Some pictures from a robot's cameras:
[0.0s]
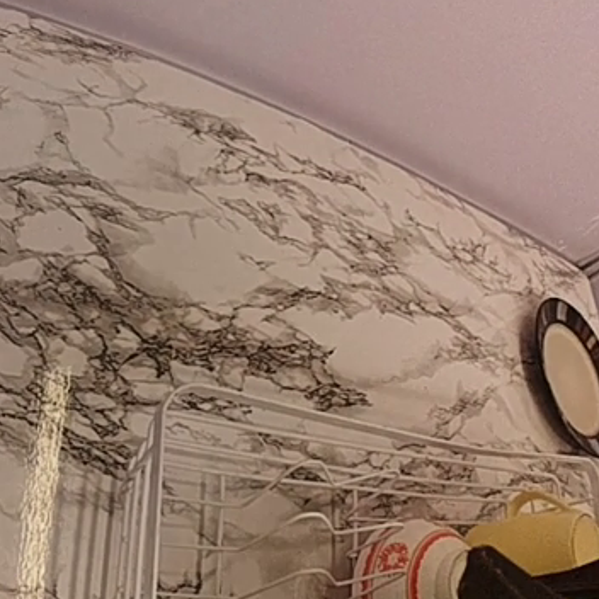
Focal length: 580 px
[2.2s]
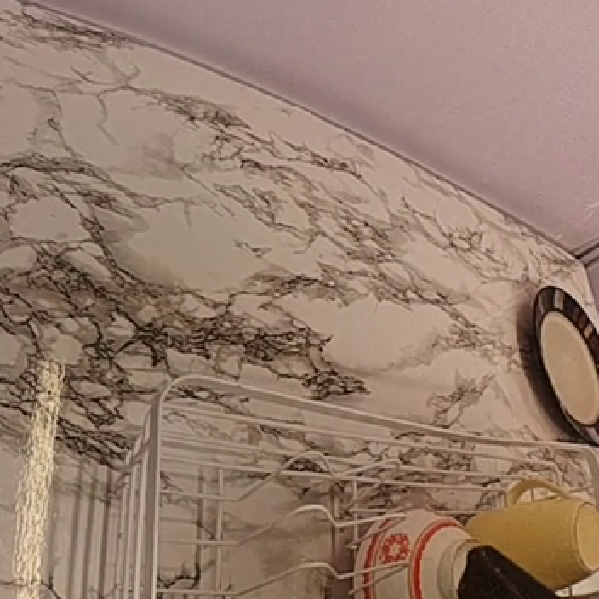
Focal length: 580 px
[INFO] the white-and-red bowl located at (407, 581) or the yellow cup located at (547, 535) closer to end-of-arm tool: The white-and-red bowl.
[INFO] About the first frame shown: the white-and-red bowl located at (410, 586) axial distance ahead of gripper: 15.5 cm.
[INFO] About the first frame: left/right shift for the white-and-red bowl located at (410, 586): Right by 12.6 cm.
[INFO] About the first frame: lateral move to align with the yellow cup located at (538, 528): Right by 23.9 cm.
